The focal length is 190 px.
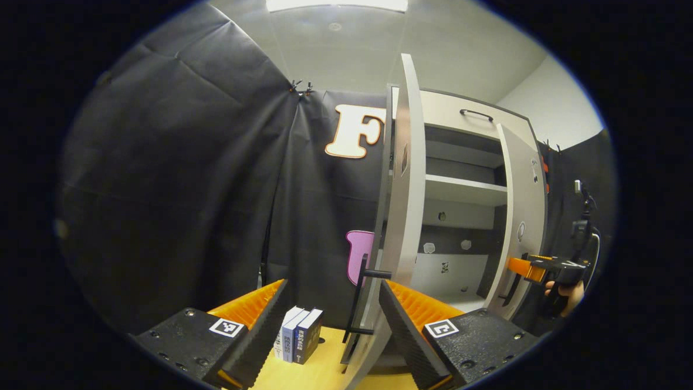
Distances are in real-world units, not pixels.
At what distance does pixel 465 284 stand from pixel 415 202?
68.9 centimetres

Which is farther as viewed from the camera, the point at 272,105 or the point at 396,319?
the point at 272,105

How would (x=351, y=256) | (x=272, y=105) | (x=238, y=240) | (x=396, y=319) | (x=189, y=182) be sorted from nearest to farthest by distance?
(x=396, y=319) < (x=189, y=182) < (x=238, y=240) < (x=272, y=105) < (x=351, y=256)

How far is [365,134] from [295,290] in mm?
814

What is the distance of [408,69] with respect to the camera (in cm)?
18.8

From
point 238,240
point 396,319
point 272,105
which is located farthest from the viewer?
point 272,105

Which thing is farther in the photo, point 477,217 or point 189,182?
point 477,217

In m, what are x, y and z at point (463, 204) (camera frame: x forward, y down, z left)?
(0.629, 0.039, -0.456)

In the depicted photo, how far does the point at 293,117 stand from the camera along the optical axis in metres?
0.760

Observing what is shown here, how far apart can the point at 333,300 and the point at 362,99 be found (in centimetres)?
106.2

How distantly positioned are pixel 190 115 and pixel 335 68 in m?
1.940

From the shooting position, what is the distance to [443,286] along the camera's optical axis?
564mm

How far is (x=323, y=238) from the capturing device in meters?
0.720

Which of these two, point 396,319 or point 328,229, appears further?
point 328,229

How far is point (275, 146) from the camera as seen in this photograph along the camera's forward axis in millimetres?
642

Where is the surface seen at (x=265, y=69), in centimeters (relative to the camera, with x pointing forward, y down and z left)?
(50.4, -53.9, 29.1)

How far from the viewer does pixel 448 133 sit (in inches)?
17.43

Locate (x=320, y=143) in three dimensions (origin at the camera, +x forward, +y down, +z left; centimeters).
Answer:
(77.2, -25.1, 11.1)

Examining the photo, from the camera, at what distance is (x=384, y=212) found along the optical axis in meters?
0.409

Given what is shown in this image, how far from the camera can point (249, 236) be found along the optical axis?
0.542 metres

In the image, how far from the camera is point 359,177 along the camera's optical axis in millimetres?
745

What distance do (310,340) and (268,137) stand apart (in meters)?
0.826

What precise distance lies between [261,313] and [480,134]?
58.8 centimetres
